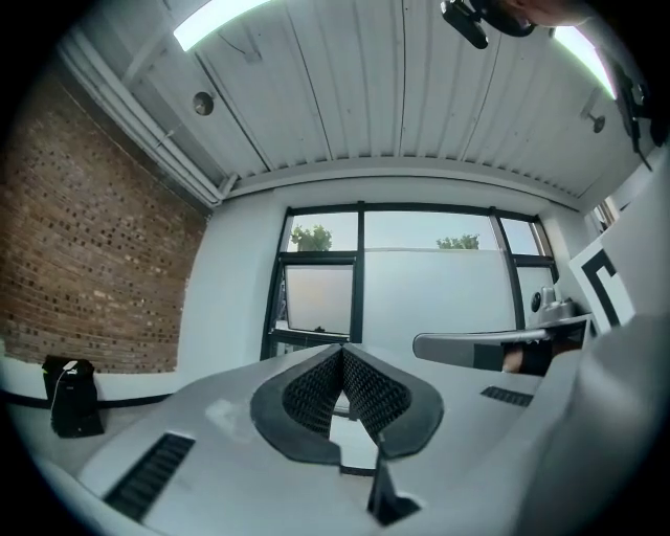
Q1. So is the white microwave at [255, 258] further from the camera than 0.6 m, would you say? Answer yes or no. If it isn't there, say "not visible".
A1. not visible

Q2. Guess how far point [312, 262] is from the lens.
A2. approx. 1.61 m

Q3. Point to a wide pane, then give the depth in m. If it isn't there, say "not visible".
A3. [440, 304], 1.29 m

